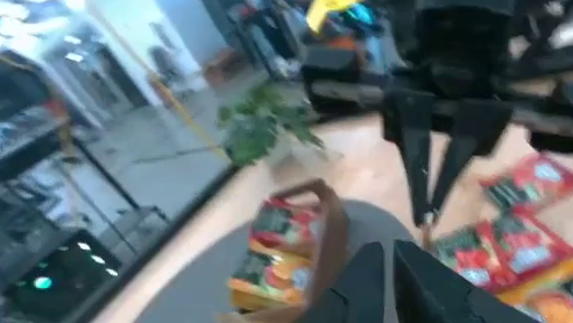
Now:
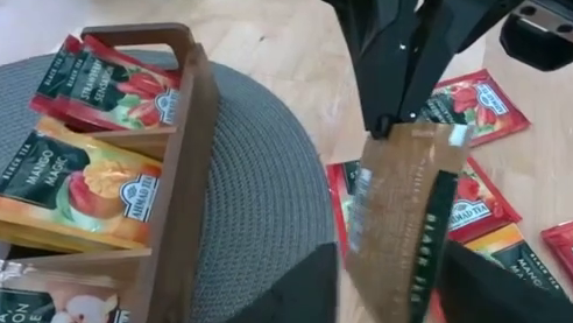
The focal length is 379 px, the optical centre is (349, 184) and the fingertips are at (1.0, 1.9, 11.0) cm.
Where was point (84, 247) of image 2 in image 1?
[272, 304]
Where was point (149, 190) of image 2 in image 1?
[304, 274]
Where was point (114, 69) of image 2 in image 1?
[285, 212]
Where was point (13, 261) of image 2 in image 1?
[241, 314]
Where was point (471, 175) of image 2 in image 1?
[532, 230]
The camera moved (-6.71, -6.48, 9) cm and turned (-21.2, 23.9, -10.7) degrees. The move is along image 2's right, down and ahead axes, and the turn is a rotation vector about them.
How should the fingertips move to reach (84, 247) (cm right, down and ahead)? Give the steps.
Match in image 1: (272, 304)
Lens distortion: small
Corrected for the turn = (272, 304) rotated by (21.2, -23.9, 10.7) degrees = (75, 132)
Disparity in y = 132 - 247 = -115 px
Pixels from centre = 132 - 184 = -52 px
Depth = (focal length * move down - pixels from centre * move ahead) / disparity = (379 * (-6.48) - (-52) * 9) / (-115) = (-2455.92 - (-468)) / (-115) = -1987.92 / (-115) = 17.3 cm
Right of the camera: about -12.3 cm
Down from the camera: about 2.9 cm
Offset = (right, down, depth) - fingertips = (-12.3, 2.9, 17.3) - (1.0, 1.9, 11.0) = (-13.3, 1.0, 6.3) cm
Is that point where the fingertips would close? no
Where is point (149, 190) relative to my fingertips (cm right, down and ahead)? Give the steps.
Match in image 1: (304, 274)
Lens distortion: small
Corrected for the turn = (304, 274) rotated by (21.2, -23.9, 10.7) degrees = (120, 105)
Disparity in y = 105 - 190 = -85 px
Pixels from centre = 105 - 184 = -79 px
Depth = (focal length * move down - pixels from centre * move ahead) / disparity = (379 * (-6.48) - (-79) * 9) / (-85) = (-2455.92 - (-711)) / (-85) = -1744.92 / (-85) = 20.5 cm
Right of the camera = (x - centre x) * depth / focal length = (149 - 349) * 20.5 / 379 = -10.8 cm
Down from the camera = (y - centre y) * depth / focal length = (190 - 184) * 20.5 / 379 = 0.3 cm
Offset = (right, down, depth) - fingertips = (-10.8, 0.3, 20.5) - (1.0, 1.9, 11.0) = (-11.8, -1.6, 9.5) cm
Is that point where the fingertips would close? no
